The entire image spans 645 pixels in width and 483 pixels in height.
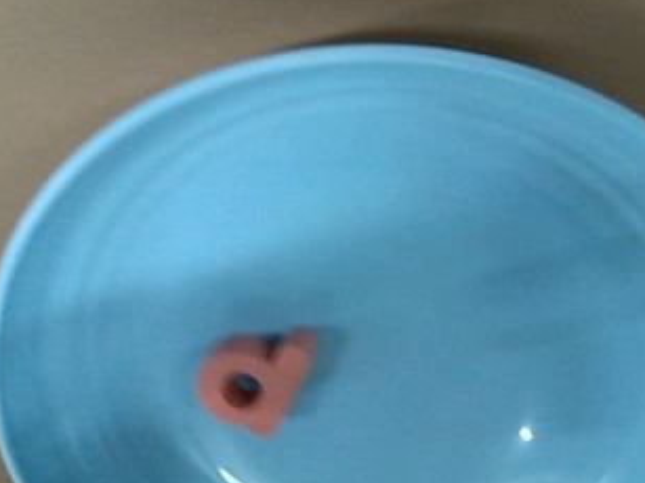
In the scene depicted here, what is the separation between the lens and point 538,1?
17.2 centimetres

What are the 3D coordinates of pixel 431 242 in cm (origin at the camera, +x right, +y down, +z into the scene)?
(2.6, 0.0, 19.1)

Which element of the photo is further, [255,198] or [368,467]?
[368,467]

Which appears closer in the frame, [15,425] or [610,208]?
[610,208]

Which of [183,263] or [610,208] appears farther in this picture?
[183,263]

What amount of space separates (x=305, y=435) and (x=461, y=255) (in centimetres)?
6.8

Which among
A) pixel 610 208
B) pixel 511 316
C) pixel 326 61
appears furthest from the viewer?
pixel 511 316

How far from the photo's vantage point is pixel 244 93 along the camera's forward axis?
0.167 meters

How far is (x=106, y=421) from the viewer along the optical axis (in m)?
0.219

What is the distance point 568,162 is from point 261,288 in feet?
0.262

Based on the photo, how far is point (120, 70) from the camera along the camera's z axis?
0.189m

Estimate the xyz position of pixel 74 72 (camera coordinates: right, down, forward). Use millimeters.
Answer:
(-57, -39, 190)

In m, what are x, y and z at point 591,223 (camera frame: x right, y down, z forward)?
(0.060, -0.004, 0.180)

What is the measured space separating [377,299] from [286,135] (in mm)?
48

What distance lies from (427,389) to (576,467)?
4.6 cm

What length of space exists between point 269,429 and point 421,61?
109mm

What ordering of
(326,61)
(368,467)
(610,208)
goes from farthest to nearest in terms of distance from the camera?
(368,467) > (610,208) > (326,61)

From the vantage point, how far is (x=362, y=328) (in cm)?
20.4

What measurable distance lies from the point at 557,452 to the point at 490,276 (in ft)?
0.184

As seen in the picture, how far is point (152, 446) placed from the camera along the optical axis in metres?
0.225

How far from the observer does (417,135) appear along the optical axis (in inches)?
6.88

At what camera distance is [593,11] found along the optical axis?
0.171m

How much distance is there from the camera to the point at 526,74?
0.150 m
